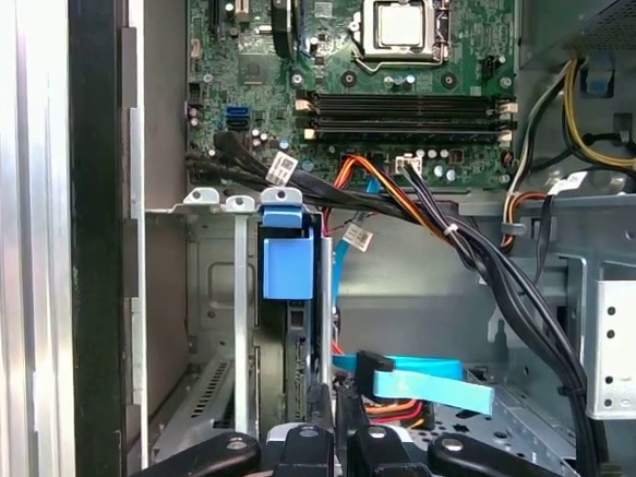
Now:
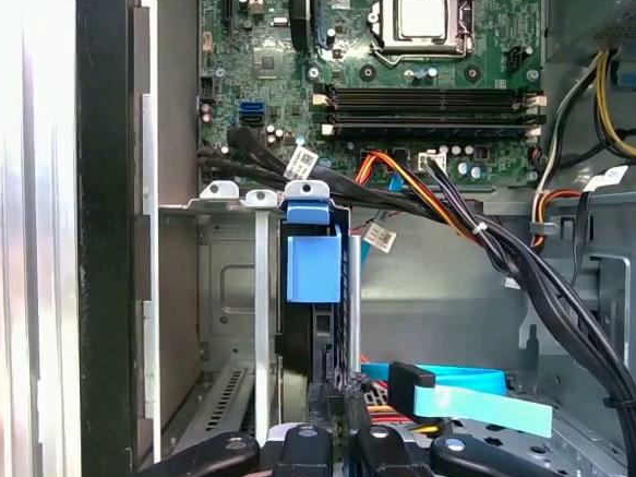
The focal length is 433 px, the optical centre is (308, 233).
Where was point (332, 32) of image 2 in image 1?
[315, 40]
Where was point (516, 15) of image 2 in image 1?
[491, 25]
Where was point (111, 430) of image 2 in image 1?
[102, 415]
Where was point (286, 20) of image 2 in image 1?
[270, 28]
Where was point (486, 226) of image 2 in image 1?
[456, 227]
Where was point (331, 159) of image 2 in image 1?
[313, 162]
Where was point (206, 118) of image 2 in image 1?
[194, 122]
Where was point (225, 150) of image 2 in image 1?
[212, 152]
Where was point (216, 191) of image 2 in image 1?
[198, 197]
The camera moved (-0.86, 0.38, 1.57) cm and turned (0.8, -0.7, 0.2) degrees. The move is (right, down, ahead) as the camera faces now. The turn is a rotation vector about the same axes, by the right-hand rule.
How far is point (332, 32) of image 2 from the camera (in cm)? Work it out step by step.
In image 1: (315, 40)
Lens distortion: small
Corrected for the turn = (315, 40) rotated by (-0.8, 0.7, -0.2) degrees = (320, 47)
Shift in y = 47 - 32 = 15 px
Pixels from centre = 47 - 233 = -186 px
Depth = (focal length * move down - pixels from centre * move ahead) / shift = (433 * 0.38 - (-186) * 1.57) / 15 = (164.54 - (-292.02)) / 15 = 456.56 / 15 = 30.4 cm
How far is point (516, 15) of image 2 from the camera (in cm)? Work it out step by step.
In image 1: (491, 25)
Lens distortion: small
Corrected for the turn = (491, 25) rotated by (-0.8, 0.7, -0.2) degrees = (495, 31)
Shift in x = 495 - 516 = -21 px
Pixels from centre = 495 - 308 = 187 px
Depth = (focal length * move right - pixels from centre * move ahead) / shift = (433 * (-0.86) - 187 * 1.57) / (-21) = (-372.38 - 293.59) / (-21) = -665.97 / (-21) = 31.7 cm
